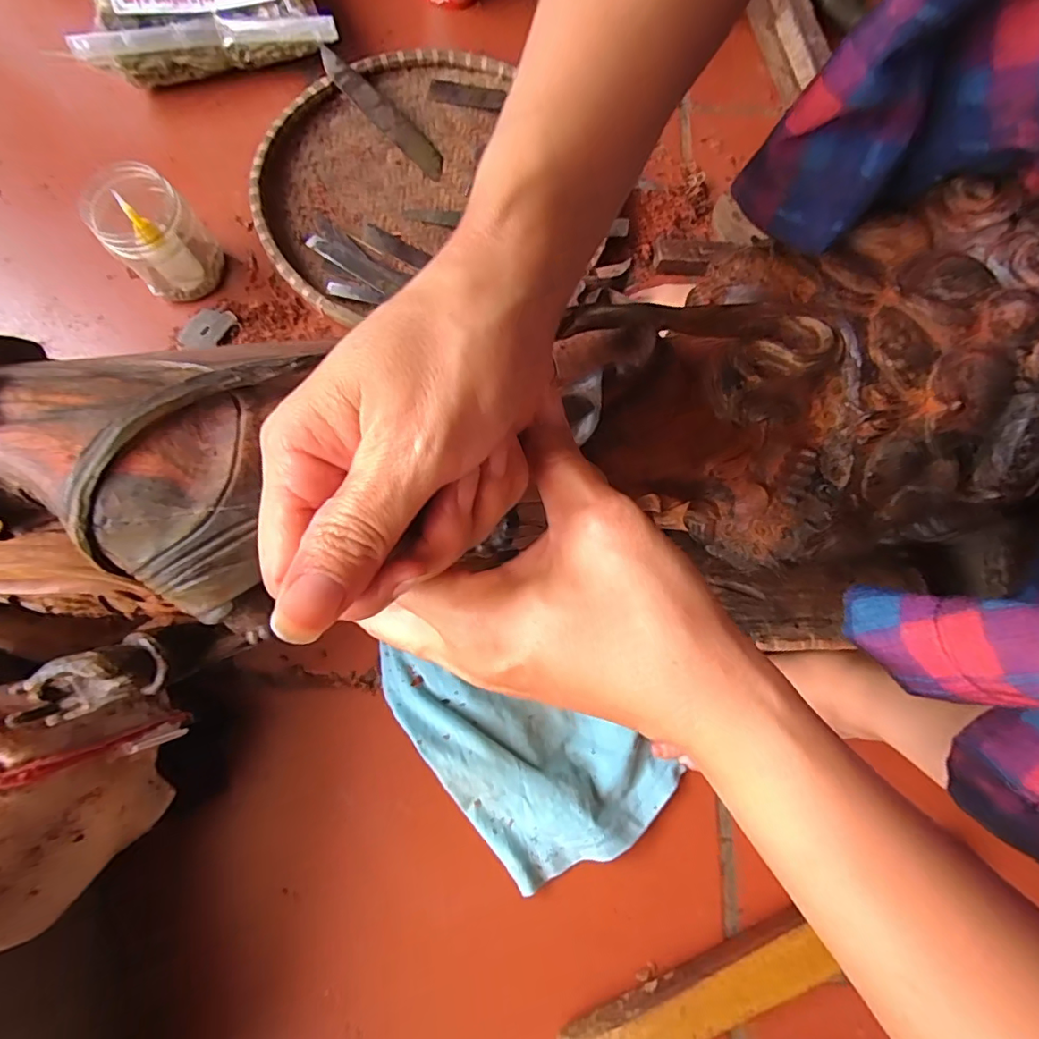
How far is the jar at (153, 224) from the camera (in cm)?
44.8
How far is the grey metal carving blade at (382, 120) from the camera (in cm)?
53.1
